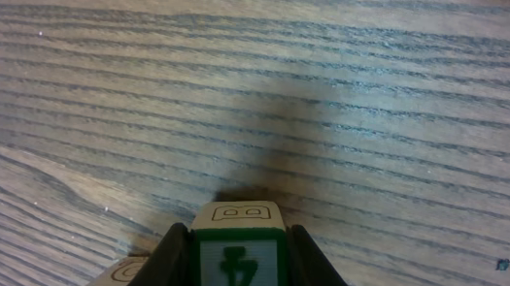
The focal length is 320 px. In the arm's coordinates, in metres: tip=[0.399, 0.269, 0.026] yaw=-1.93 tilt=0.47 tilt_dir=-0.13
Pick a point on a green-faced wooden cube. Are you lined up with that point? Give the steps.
Green-faced wooden cube: at (239, 239)
Where the gripper would land: (248, 242)
Gap right in the picture ~ 0.000 m
Gap up in the picture ~ 0.004 m
Picture right, in the arm's axes = (cos(yaw), sin(yaw)) = (cos(-1.93), sin(-1.93)) = (-0.352, -0.936)
Picture up, in the arm's axes = (-sin(yaw), cos(yaw)) = (0.936, -0.352)
Move = gap right * picture right + gap up * picture up = 0.000 * (-0.352, -0.936) + 0.004 * (0.936, -0.352) = (0.004, -0.001) m
New position = tip + move = (0.399, 0.269) + (0.004, -0.001) = (0.403, 0.268) m
Distance to move = sqrt(0.004**2 + (-0.001)**2) = 0.004 m
Lined up (within 0.02 m)? 0.004 < 0.02, so yes
